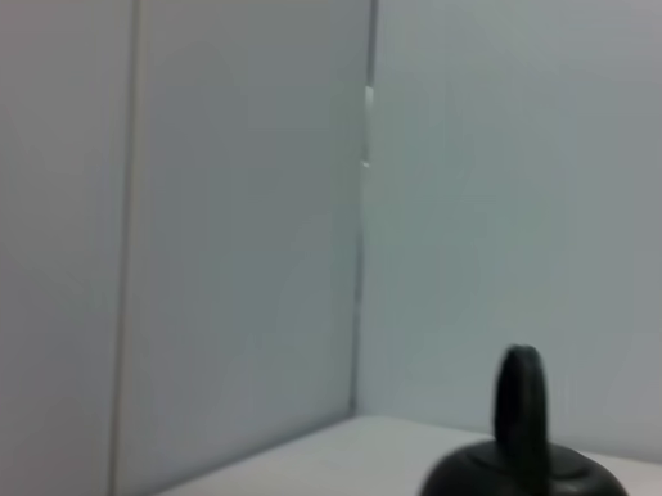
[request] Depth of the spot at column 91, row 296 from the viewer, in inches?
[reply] About 23.1 in from the camera.
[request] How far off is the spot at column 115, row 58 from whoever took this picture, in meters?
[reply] Maybe 0.594 m.
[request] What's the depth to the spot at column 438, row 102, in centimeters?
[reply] Looks like 92.1 cm.
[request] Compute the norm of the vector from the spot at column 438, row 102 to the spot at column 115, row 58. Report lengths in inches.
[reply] It comes to 17.3 in.
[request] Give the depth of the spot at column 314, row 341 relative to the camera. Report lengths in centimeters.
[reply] Looks like 87.3 cm.
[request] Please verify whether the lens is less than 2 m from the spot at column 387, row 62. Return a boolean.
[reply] True
